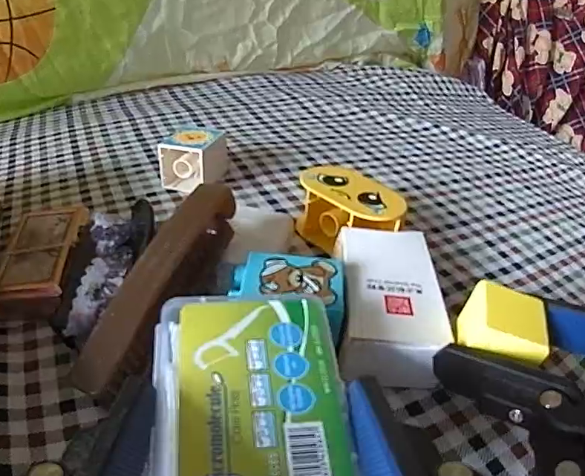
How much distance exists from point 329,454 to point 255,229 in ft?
0.428

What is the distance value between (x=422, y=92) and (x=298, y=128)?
0.722 feet

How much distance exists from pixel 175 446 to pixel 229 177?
22.8 cm

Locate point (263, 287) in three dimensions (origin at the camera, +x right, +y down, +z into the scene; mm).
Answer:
(-10, 18, 166)

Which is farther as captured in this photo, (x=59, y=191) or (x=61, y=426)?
(x=59, y=191)

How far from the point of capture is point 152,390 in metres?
0.109

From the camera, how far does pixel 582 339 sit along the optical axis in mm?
144

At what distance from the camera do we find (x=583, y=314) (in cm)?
14.3

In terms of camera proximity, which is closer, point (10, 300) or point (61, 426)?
point (61, 426)

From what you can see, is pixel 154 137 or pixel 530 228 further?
pixel 154 137

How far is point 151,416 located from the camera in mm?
105

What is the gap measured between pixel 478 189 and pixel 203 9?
33.2cm

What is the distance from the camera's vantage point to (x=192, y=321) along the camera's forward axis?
12.9 centimetres

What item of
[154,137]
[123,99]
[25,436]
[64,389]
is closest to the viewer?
[25,436]

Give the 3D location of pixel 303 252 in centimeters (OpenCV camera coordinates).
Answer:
(0.6, 0.7, 24.0)

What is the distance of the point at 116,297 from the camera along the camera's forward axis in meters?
0.151

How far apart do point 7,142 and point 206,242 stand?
11.42 inches

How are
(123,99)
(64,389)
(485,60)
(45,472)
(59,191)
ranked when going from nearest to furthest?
(45,472), (64,389), (59,191), (123,99), (485,60)

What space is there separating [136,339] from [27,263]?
3.44 inches

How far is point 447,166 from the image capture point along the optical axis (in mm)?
360

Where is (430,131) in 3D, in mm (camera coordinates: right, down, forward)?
(136, -106, 425)

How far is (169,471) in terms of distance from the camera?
0.306 feet

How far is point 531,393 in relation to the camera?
11.7cm
